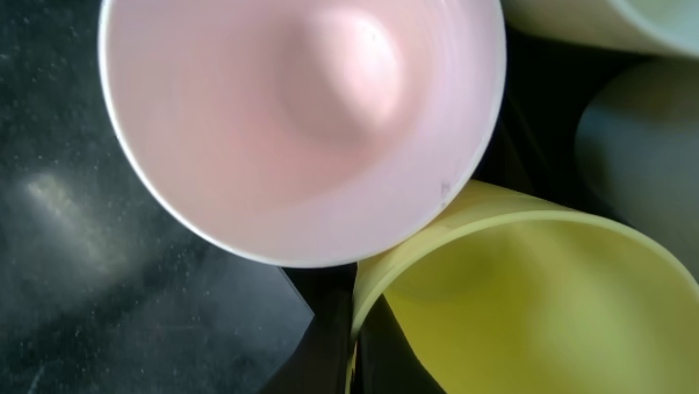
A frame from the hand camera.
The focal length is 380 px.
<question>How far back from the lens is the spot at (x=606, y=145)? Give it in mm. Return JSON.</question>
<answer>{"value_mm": 135}</answer>
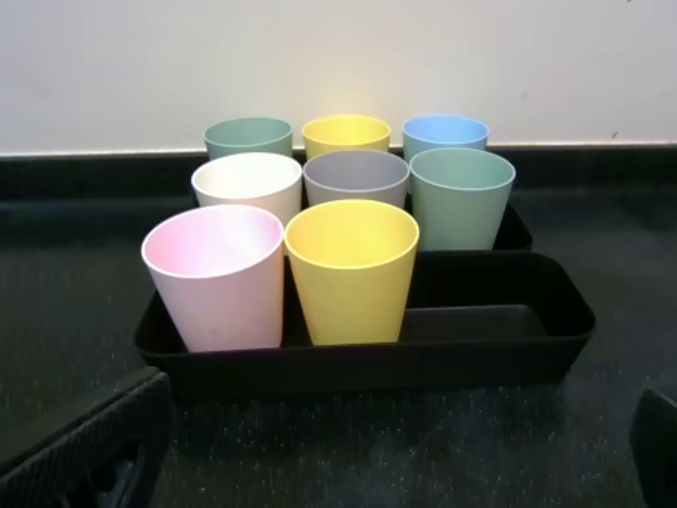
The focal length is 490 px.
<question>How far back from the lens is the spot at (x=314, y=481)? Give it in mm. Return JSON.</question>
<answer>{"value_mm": 242}</answer>
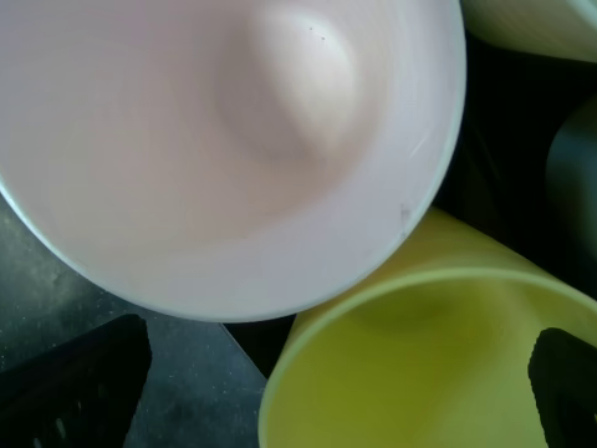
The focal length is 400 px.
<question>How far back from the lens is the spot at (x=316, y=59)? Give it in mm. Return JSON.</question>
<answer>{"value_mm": 136}</answer>
